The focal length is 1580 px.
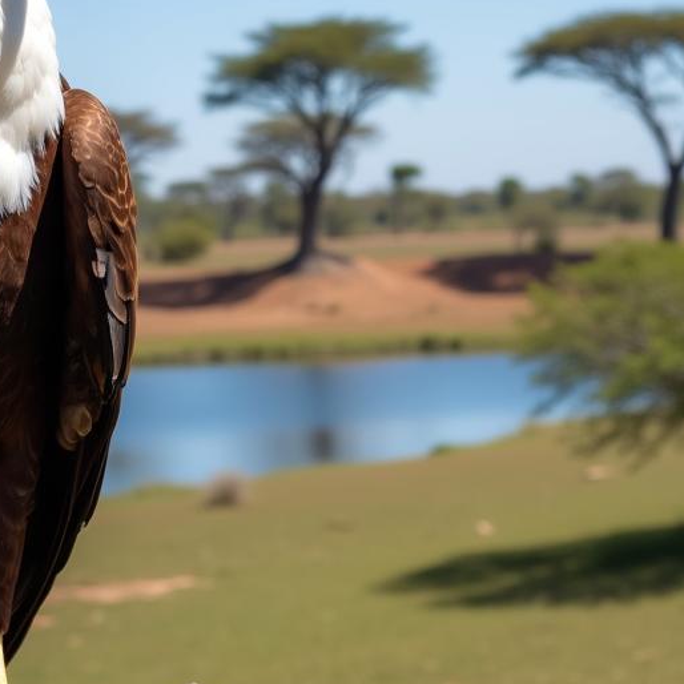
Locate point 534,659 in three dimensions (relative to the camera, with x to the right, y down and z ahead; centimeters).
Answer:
(188, 313, 1594)

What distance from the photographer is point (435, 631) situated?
56.3 ft

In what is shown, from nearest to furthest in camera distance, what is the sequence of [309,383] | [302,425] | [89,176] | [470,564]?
[89,176], [470,564], [302,425], [309,383]

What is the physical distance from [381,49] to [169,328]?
15.4 m

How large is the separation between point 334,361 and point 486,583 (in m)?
32.1

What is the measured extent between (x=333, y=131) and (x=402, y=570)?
47.4 meters

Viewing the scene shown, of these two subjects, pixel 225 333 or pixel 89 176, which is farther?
pixel 225 333

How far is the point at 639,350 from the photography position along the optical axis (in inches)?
803

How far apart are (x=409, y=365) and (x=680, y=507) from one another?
87.7 feet

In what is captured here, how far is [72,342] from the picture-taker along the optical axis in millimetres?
3487

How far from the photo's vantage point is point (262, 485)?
28.2 metres

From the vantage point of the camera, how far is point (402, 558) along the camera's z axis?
839 inches

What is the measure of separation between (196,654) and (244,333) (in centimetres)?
4126

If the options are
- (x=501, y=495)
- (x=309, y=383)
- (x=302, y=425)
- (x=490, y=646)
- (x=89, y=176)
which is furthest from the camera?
(x=309, y=383)

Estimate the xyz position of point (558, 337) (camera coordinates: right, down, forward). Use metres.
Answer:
(2.79, -0.07, 20.81)

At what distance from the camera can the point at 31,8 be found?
3248 millimetres

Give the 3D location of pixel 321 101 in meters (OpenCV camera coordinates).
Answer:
(-0.86, -9.98, 65.60)

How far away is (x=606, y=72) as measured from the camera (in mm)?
61573

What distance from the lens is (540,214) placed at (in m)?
79.4

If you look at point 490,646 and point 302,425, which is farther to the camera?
point 302,425

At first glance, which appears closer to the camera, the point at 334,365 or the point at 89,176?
the point at 89,176

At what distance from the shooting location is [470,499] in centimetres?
2518

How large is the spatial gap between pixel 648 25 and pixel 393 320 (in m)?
14.7
